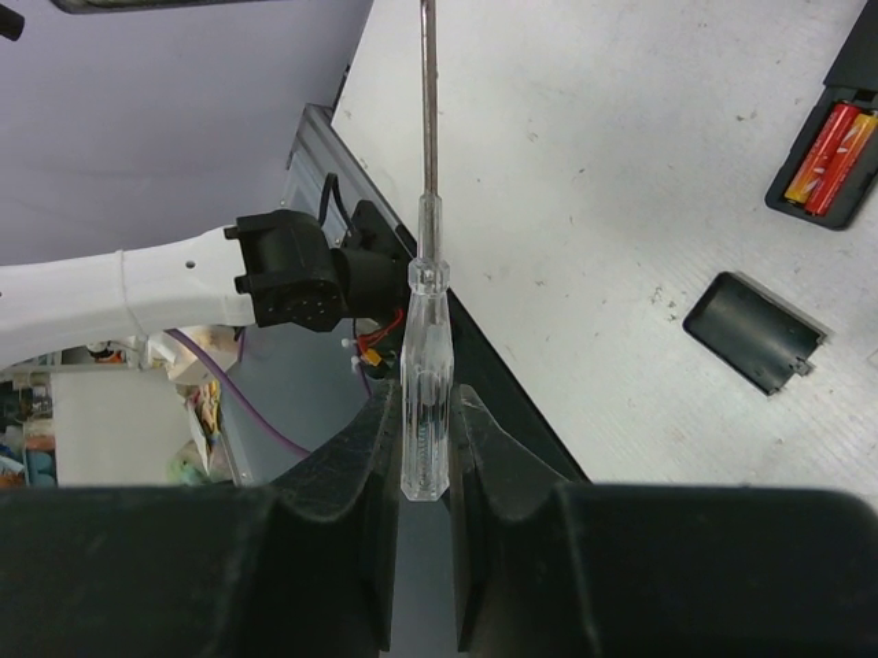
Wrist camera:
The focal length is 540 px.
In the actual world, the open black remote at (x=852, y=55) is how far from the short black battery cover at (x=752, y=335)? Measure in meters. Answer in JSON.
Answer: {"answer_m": 0.127}
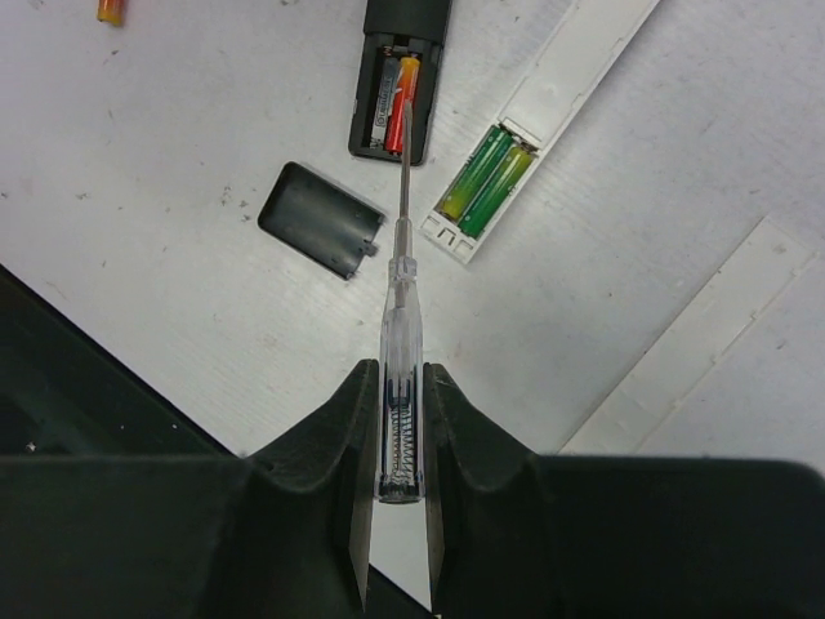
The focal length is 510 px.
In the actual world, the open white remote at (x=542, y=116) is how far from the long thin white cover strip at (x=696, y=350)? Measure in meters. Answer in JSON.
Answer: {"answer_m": 0.129}
